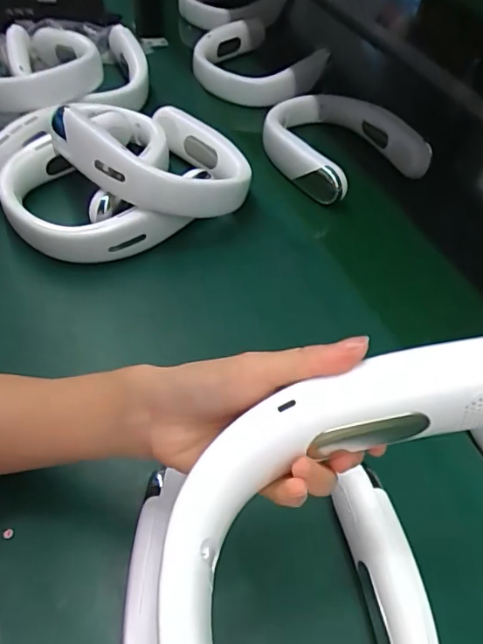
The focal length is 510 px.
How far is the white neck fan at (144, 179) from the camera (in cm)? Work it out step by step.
Endpoints: (51, 136), (251, 177)
Physical size ≈ 22.9 cm
Size in the image = √((251 − 51)² + (177 − 136)²) = 204 px
Depth = focal length × physical size ÷ size in the image = 510 × 22.9 ÷ 204 = 57.2 cm
